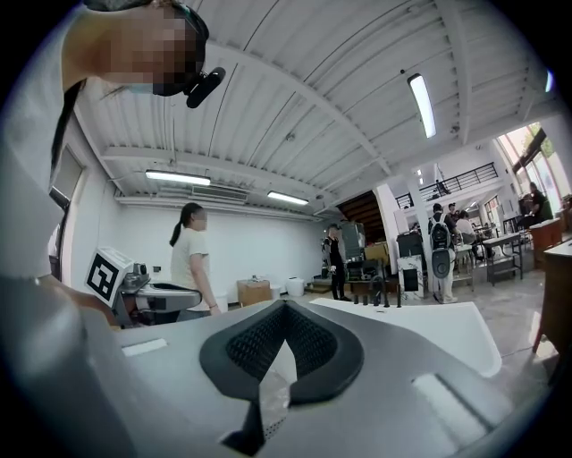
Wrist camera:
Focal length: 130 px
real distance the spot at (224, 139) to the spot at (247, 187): 1.4 m
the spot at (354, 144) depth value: 2.0 m
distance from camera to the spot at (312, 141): 2.0 m
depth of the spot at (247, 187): 3.1 m
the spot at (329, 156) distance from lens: 2.4 m
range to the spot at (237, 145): 1.9 m
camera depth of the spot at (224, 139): 1.7 m
